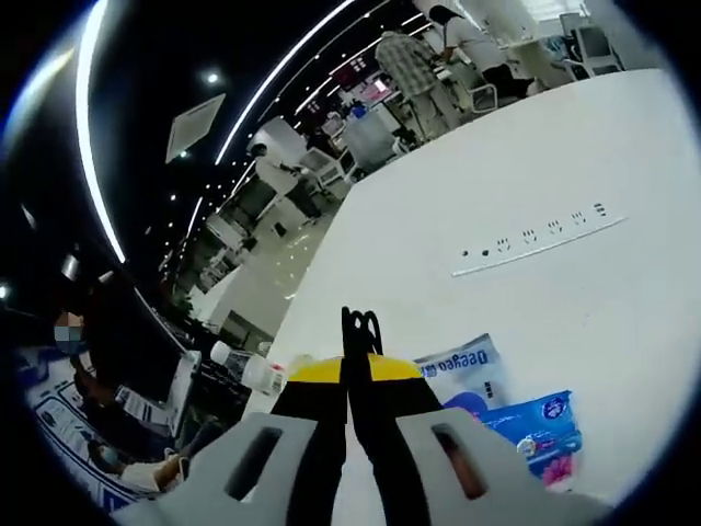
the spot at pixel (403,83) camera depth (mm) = 1768
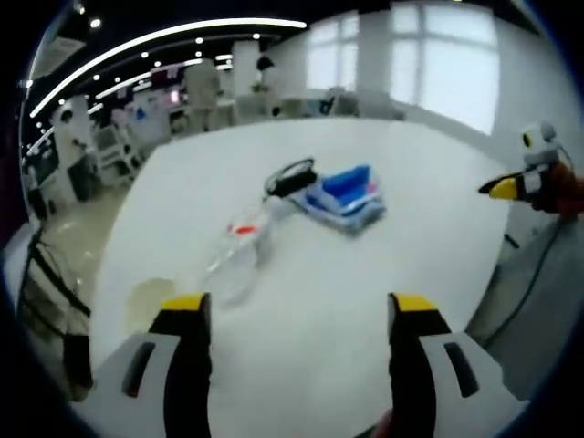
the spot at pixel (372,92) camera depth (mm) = 1371
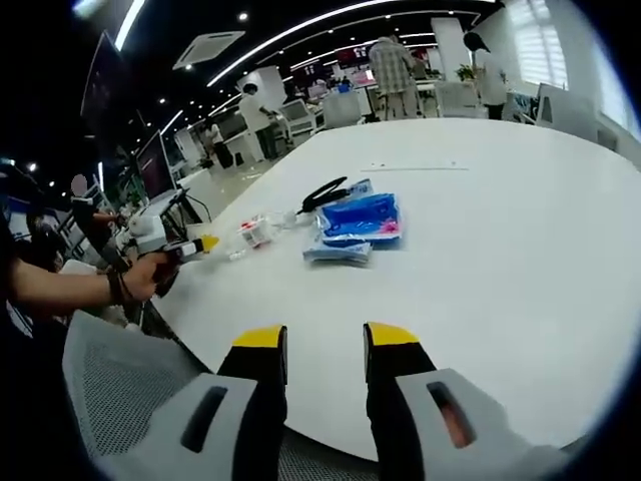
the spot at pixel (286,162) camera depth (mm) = 852
